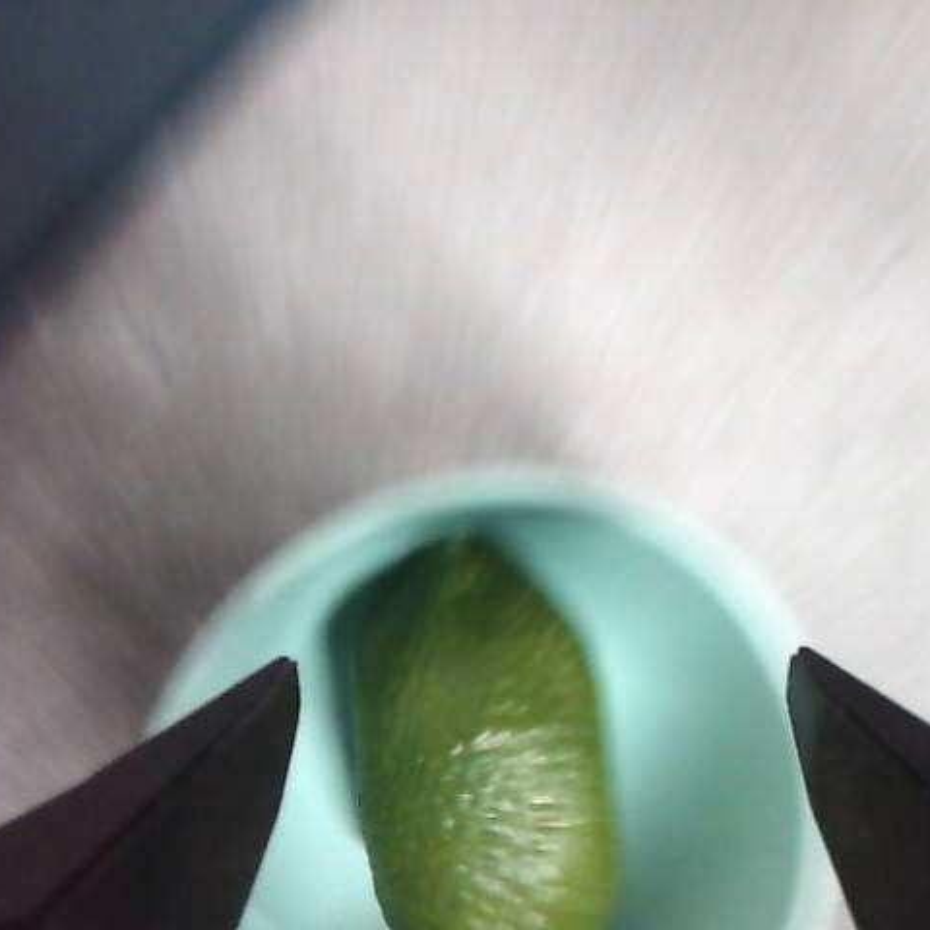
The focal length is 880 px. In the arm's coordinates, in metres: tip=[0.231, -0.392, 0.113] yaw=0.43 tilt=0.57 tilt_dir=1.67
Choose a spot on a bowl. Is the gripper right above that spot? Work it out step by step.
Bowl: pixel (688, 642)
Going straight down, the gripper lands at: (509, 664)
Offset right in the picture ≈ 0.039 m
Offset up in the picture ≈ 0.003 m
Picture right, in the arm's axes = (cos(yaw), sin(yaw)) = (cos(0.43), sin(0.43)) = (0.909, 0.417)
Picture up, in the arm's axes = (-sin(yaw), cos(yaw)) = (-0.417, 0.909)
Move = offset right * picture right + offset up * picture up = 0.039 * (0.909, 0.417) + 0.003 * (-0.417, 0.909) = (0.034, 0.019) m
Target = tip + move = (0.231, -0.392) + (0.034, 0.019) = (0.265, -0.373) m
Distance to move = sqrt(0.034^2 + 0.019^2) = 0.039 m
Lined up (within 0.02 m)? 0.039 >= 0.02, so no
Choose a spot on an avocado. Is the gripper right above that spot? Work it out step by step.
Avocado: pixel (485, 777)
Going straight down, the gripper lands at: (509, 664)
Offset right in the picture ≈ -0.005 m
Offset up in the picture ≈ -0.020 m
Picture right, in the arm's axes = (cos(yaw), sin(yaw)) = (cos(0.43), sin(0.43)) = (0.909, 0.417)
Picture up, in the arm's axes = (-sin(yaw), cos(yaw)) = (-0.417, 0.909)
Move = offset right * picture right + offset up * picture up = -0.005 * (0.909, 0.417) + (-0.020) * (-0.417, 0.909) = (0.004, -0.020) m
Target = tip + move = (0.231, -0.392) + (0.004, -0.020) = (0.235, -0.412) m
Distance to move = sqrt(0.004^2 + (-0.020)^2) = 0.02040 m
Lined up (within 0.02 m)? 0.02040 >= 0.02, so no
